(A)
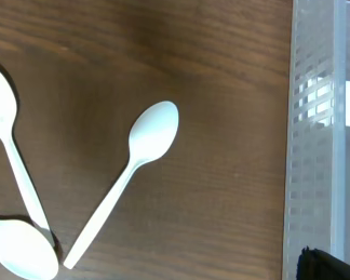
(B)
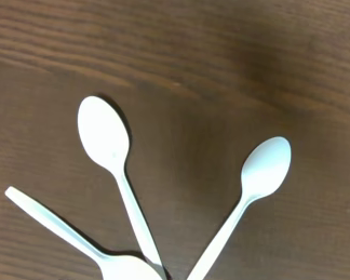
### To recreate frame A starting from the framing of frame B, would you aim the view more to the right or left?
right

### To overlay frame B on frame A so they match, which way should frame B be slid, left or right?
left

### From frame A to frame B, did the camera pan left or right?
left

